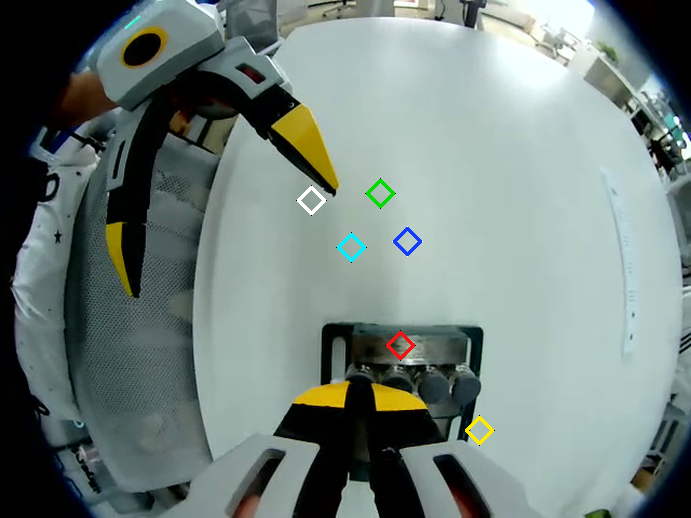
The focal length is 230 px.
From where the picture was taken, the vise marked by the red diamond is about 141 millimeters away.
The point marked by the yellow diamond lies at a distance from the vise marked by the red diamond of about 142 millimeters.
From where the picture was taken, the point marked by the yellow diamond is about 162 millimeters away.
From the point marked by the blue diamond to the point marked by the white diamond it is 98 millimeters.
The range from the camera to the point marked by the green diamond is 203 millimeters.
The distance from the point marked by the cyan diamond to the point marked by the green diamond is 58 millimeters.
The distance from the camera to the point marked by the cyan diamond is 199 millimeters.
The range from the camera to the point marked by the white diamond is 209 millimeters.
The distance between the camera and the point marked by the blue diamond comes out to 194 millimeters.
